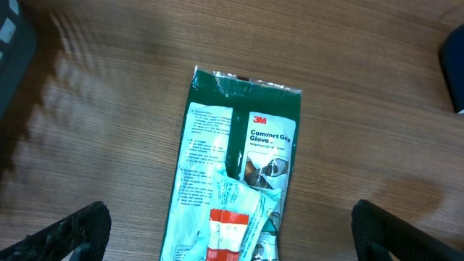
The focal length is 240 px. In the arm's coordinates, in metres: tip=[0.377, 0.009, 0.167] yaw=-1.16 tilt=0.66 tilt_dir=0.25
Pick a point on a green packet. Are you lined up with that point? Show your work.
Green packet: pixel (239, 135)
Going straight down, the gripper lands at: (215, 191)
Offset right in the image ≈ 0.027 m
Offset up in the image ≈ 0.062 m
Image right, in the arm's axes = (cos(yaw), sin(yaw)) = (cos(-1.16), sin(-1.16)) = (0.399, -0.917)
Image up, in the arm's axes = (-sin(yaw), cos(yaw)) = (0.917, 0.399)
Move = offset right · image right + offset up · image up = 0.027 · (0.399, -0.917) + 0.062 · (0.917, 0.399) = (0.068, 0.000) m
Goal = tip + move = (0.377, 0.009) + (0.068, 0.000) = (0.445, 0.009) m
Distance to move = √(0.068² + 0.000²) = 0.068 m
Lined up (within 0.02 m)? 0.068 ≥ 0.02, so no
